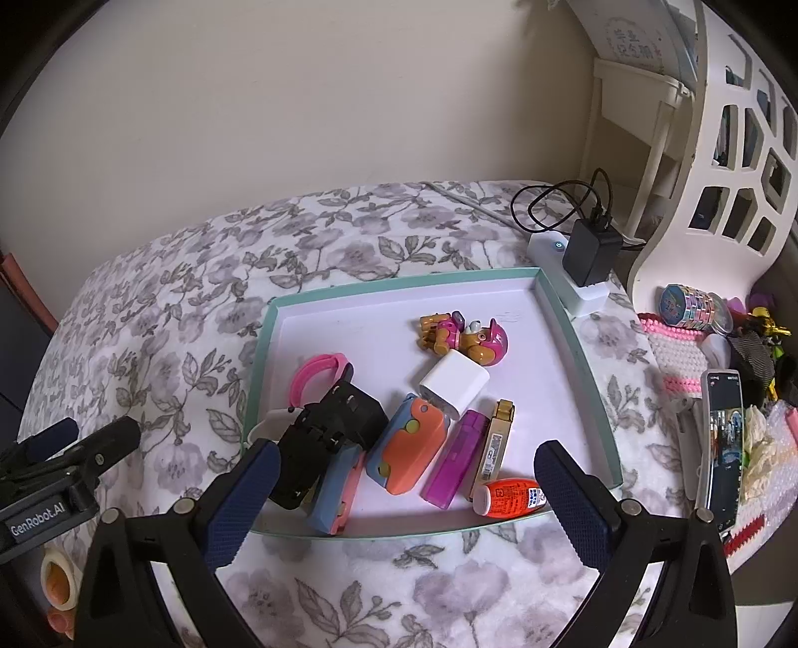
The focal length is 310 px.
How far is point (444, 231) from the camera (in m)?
0.39
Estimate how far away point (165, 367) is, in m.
0.31
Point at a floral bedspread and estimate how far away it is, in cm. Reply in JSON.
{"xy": [156, 338], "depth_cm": 33.8}
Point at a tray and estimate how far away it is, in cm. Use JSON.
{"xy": [369, 322], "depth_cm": 30.8}
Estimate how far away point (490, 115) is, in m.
0.40
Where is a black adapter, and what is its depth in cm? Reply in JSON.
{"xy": [594, 243], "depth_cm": 23.5}
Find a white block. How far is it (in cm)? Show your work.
Pixel: (455, 381)
Edge pixels: (433, 368), (474, 398)
Apparent size = √((474 − 433)² + (398 − 368)²) = 51 px
Physical size ≈ 4.0 cm
Depth = focal length × physical size ÷ apparent size = 310 × 4.0 ÷ 51 = 24.3 cm
